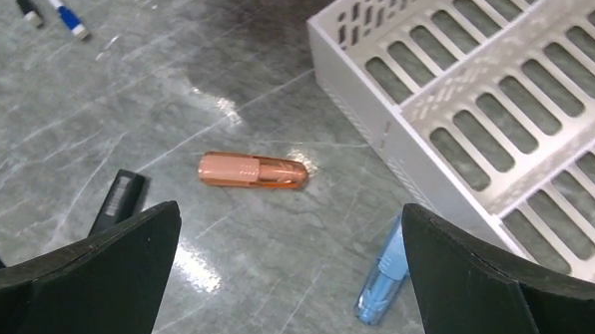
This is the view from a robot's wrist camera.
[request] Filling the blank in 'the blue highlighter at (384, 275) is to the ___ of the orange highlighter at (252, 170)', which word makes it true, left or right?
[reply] right
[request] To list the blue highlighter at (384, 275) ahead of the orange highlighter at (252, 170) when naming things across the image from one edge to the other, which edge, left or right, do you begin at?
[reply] right
